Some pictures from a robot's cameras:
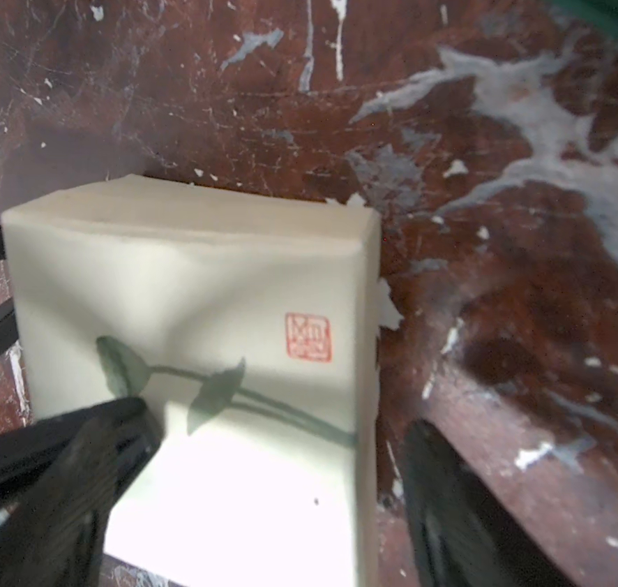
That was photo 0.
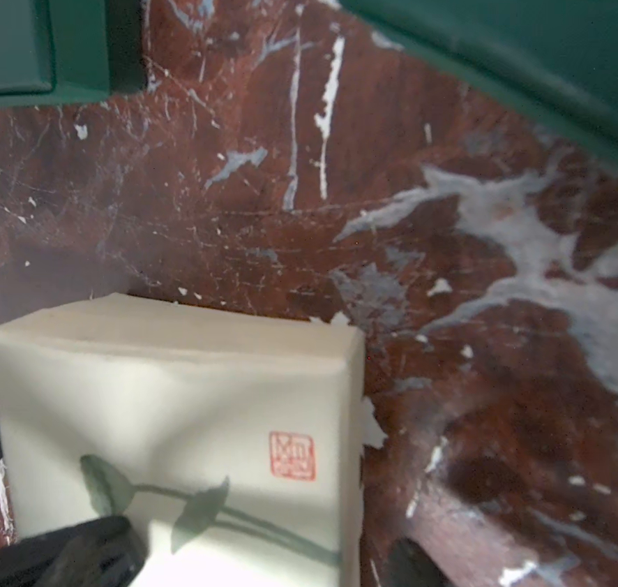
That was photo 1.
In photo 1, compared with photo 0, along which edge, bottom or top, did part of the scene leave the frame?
Bottom
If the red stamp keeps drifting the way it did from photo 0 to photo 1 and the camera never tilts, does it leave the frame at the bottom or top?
Bottom
